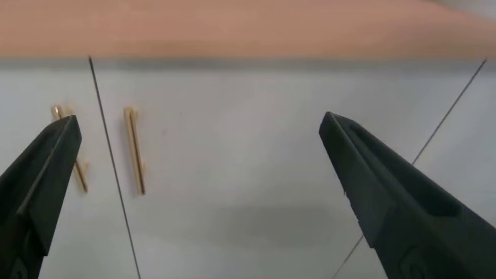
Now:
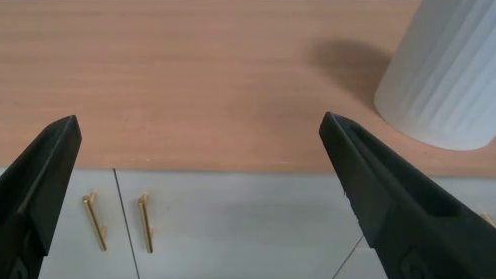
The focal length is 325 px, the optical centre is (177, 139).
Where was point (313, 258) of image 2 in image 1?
[341, 207]
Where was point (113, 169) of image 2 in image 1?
[89, 59]
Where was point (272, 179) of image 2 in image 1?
[299, 66]
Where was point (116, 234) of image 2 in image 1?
[100, 172]
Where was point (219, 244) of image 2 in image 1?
[227, 186]
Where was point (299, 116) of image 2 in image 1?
[328, 2]
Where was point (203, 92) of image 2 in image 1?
out of view
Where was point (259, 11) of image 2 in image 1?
out of view
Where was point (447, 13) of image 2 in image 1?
out of view
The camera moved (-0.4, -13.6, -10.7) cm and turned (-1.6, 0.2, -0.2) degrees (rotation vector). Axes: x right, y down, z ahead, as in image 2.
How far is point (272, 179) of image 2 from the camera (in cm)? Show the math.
Same point in image 1: (299, 66)
Lens distortion: small
With the camera's turn undone = (299, 66) rotated by (1.6, -0.2, 0.2) degrees = (299, 57)
Shift in y = 57 - 179 = -122 px
Pixels from centre = 57 - 139 = -82 px
Depth = (focal length * move down - pixels from centre * move ahead) / shift = (325 * (-13.6) - (-82) * (-10.7)) / (-122) = (-4420 - 877.4) / (-122) = -5297.4 / (-122) = 43.4 cm
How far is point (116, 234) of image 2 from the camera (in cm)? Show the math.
Same point in image 1: (100, 172)
Lens distortion: small
With the camera's turn undone = (100, 172) rotated by (1.6, -0.2, 0.2) degrees = (99, 163)
Shift in y = 163 - 234 = -71 px
Pixels from centre = 163 - 139 = 24 px
Depth = (focal length * move down - pixels from centre * move ahead) / shift = (325 * (-13.6) - 24 * (-10.7)) / (-71) = (-4420 - (-256.8)) / (-71) = -4163.2 / (-71) = 58.6 cm
